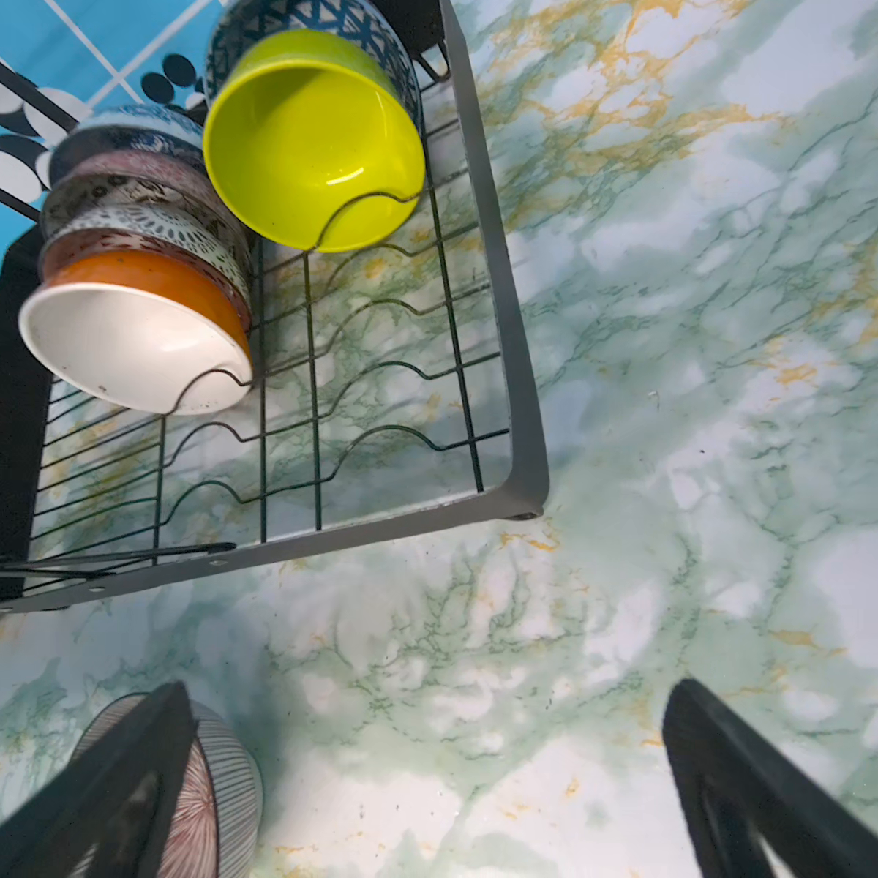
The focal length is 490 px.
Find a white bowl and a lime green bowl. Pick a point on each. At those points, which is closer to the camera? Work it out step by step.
White bowl: at (132, 345), depth: about 32.3 cm
Lime green bowl: at (314, 137), depth: about 28.8 cm
Depths: 28.8 < 32.3
Answer: lime green bowl
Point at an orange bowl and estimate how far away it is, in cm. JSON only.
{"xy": [156, 277], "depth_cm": 24.8}
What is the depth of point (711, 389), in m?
0.213
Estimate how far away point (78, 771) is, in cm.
7.1
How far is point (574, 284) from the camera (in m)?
0.252
